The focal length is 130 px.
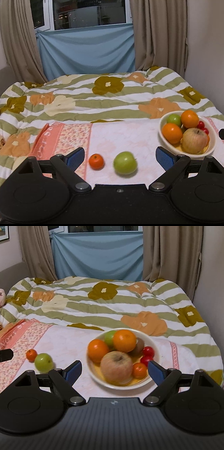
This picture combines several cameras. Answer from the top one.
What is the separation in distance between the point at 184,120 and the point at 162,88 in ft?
2.160

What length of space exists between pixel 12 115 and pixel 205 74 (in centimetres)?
173.7

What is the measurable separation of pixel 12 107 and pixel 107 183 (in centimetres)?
102.2

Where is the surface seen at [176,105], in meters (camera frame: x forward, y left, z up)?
(0.781, -0.431, 0.052)

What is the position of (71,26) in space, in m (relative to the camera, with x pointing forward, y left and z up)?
(1.217, 0.491, 1.016)

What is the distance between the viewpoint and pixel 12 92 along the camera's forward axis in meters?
0.966

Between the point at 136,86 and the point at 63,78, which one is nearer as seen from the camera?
the point at 136,86

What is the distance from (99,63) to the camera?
147.3cm

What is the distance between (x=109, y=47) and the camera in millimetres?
1379

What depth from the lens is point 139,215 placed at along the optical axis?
0.039m

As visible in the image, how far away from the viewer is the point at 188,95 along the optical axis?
2.906 ft

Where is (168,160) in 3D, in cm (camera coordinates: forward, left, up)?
(10.7, -5.3, -4.6)

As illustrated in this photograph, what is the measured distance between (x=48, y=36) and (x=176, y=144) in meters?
1.641

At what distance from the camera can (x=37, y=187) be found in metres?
0.052

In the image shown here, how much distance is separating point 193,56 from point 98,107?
1173mm

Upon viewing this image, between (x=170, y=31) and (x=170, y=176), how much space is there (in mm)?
1516

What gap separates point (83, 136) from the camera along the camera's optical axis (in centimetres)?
40.2

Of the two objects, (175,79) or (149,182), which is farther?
(175,79)

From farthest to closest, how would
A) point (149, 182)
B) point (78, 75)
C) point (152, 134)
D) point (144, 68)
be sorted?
point (144, 68)
point (78, 75)
point (152, 134)
point (149, 182)

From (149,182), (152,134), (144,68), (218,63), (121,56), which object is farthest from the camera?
(121,56)

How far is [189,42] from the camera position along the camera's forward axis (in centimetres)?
110.3

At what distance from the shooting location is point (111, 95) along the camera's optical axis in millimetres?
935

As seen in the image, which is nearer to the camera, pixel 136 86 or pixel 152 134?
pixel 152 134
